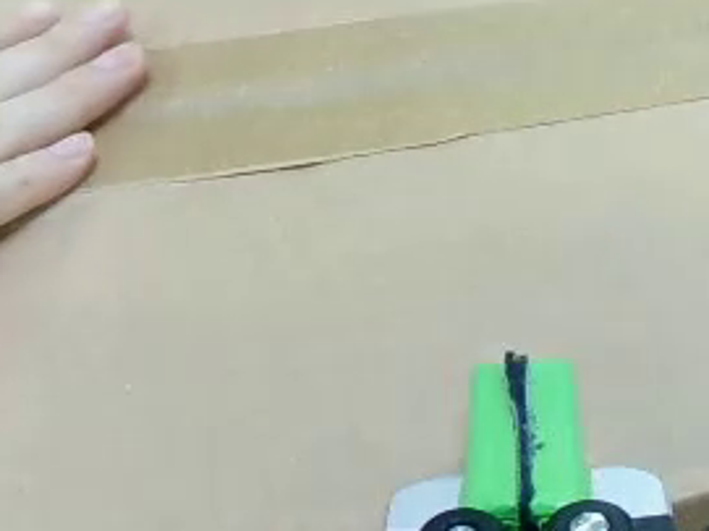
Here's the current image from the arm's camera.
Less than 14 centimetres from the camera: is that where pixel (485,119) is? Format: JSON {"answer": false}
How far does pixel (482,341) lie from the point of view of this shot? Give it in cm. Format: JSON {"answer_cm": 18.3}
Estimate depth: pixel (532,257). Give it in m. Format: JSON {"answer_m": 0.195}
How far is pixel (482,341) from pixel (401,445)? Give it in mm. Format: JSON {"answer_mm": 27}
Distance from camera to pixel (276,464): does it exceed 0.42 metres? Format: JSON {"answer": false}
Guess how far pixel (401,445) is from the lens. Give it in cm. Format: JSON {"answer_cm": 17.1}
